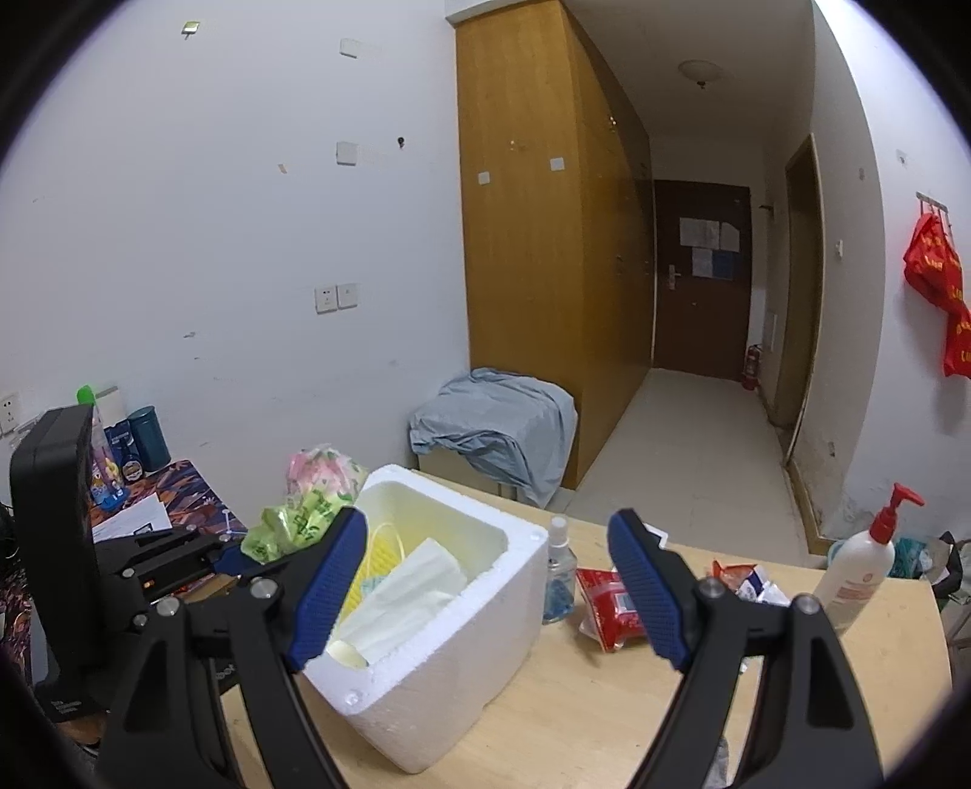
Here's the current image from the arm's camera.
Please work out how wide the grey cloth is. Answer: 65.8 cm
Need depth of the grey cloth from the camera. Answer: 137.5 cm
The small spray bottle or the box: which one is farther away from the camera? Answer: the small spray bottle
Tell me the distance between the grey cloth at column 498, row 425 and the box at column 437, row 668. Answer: 121.6 cm
